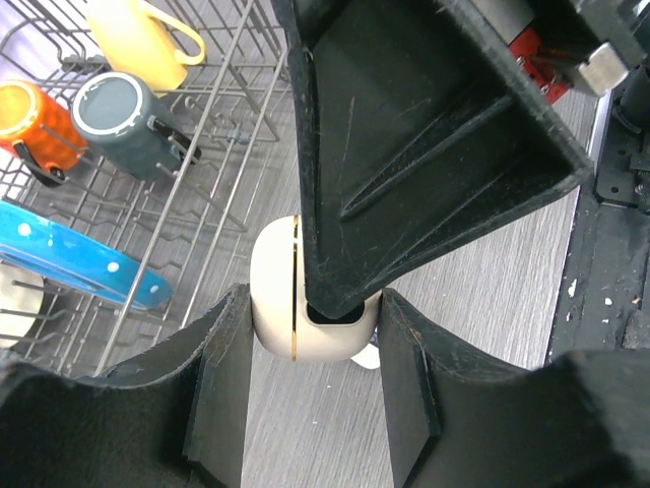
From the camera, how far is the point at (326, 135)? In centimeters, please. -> 9.4 cm
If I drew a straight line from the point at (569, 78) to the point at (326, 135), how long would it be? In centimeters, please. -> 5.4 cm
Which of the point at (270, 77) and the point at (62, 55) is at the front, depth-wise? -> the point at (270, 77)
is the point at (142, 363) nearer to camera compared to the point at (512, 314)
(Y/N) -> Y
